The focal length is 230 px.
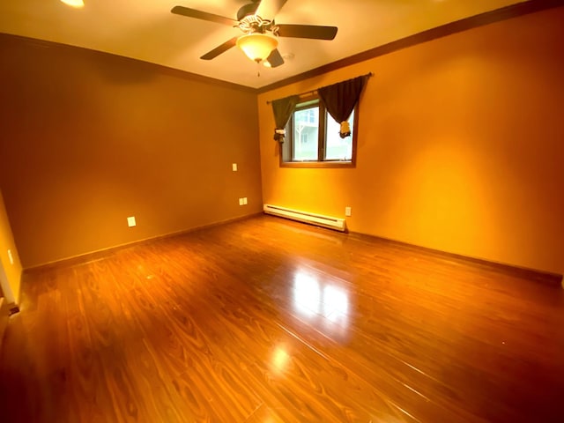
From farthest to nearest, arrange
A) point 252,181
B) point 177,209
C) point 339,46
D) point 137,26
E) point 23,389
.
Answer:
point 252,181
point 177,209
point 339,46
point 137,26
point 23,389

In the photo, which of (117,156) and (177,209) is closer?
(117,156)

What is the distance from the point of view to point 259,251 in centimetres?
287

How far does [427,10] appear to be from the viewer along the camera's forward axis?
202 cm

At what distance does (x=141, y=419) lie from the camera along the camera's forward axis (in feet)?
3.45

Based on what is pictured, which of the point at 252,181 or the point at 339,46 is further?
the point at 252,181

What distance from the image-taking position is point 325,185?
3568 mm

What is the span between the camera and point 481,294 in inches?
75.1

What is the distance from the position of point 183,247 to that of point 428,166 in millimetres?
3143

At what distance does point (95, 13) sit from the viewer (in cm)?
194

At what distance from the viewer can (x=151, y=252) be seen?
115 inches

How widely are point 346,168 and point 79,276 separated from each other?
3398mm

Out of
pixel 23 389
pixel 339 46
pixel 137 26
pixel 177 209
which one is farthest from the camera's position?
pixel 177 209

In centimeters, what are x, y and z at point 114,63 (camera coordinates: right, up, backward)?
(-196, 173, -270)

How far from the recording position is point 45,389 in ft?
3.96

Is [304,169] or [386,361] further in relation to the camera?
[304,169]

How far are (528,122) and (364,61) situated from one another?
69.6 inches

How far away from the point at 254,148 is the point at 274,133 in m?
0.52

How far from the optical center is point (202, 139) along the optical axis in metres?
3.61

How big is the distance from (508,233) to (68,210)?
461 cm

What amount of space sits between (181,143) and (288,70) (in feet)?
6.18

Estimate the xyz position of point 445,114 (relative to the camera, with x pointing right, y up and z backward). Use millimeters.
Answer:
(1701, 1013, -2400)

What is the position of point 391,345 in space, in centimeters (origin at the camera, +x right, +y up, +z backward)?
(68, -83, -142)
